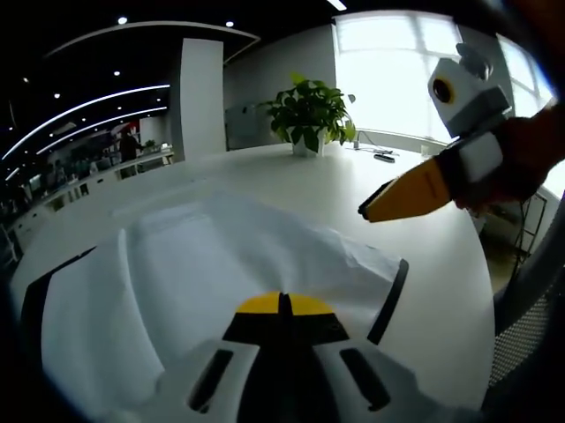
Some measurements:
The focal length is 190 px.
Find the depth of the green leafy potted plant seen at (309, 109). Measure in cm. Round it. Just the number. 62
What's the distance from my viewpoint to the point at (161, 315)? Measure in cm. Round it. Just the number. 9
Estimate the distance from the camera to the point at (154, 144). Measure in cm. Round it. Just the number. 375
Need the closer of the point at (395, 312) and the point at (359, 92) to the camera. point at (395, 312)
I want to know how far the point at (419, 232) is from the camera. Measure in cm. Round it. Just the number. 20
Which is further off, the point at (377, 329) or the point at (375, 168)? point at (375, 168)
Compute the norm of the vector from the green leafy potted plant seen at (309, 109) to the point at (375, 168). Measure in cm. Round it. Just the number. 32
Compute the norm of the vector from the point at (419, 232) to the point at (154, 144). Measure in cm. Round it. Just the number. 537
